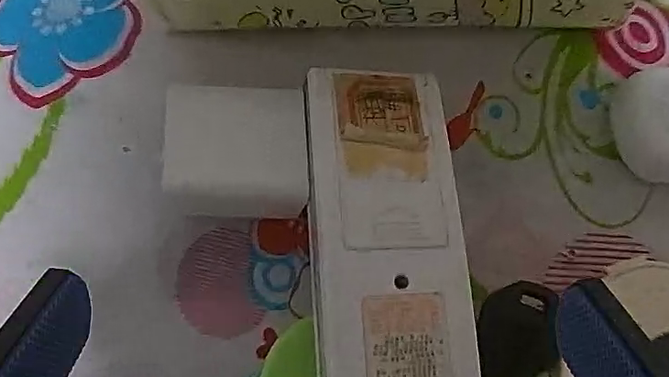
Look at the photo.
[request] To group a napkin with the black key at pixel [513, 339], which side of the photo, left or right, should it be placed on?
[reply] right
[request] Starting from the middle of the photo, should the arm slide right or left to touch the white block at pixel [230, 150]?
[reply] left
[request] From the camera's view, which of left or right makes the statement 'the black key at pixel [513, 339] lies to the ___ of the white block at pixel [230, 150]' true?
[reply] right
